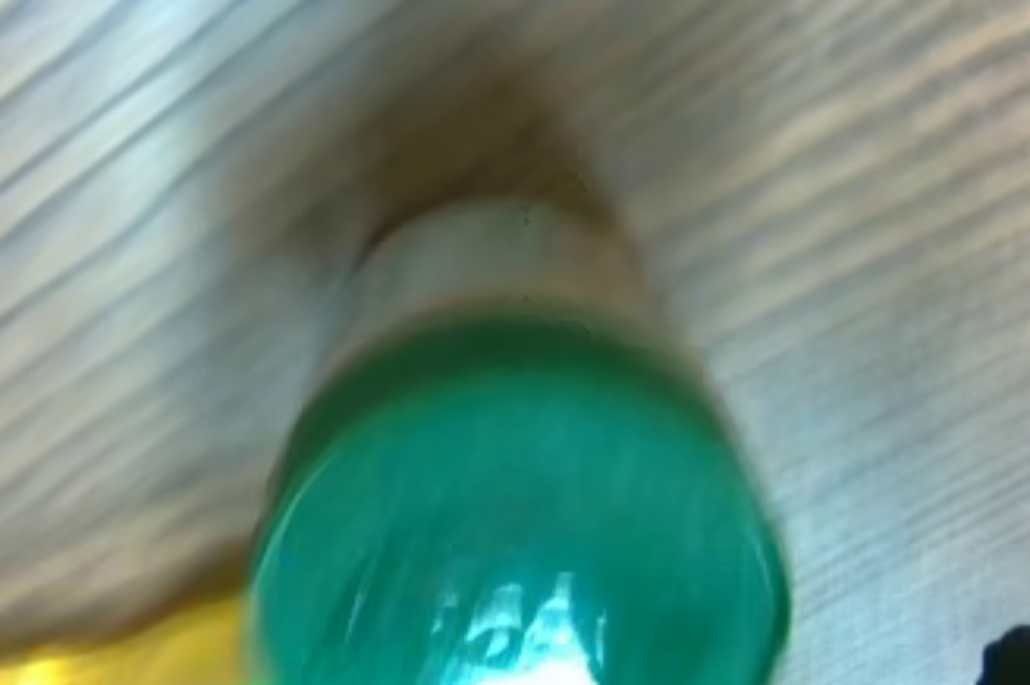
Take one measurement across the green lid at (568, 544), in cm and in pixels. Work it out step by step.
True size ≈ 5.8 cm
Opposite edges: (273, 669), (742, 471)
Size in the image = √((742 - 273)² + (669 - 471)²) = 509 px
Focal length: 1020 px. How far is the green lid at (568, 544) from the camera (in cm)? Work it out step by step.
Depth = focal length × true size / size in the image = 1020 × 5.8 / 509 = 11.6 cm
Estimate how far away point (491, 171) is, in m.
0.187
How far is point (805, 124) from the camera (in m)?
0.186
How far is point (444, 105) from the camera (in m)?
0.183
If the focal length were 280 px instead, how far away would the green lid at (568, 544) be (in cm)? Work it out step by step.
Depth = focal length × true size / size in the image = 280 × 5.8 / 509 = 3.2 cm
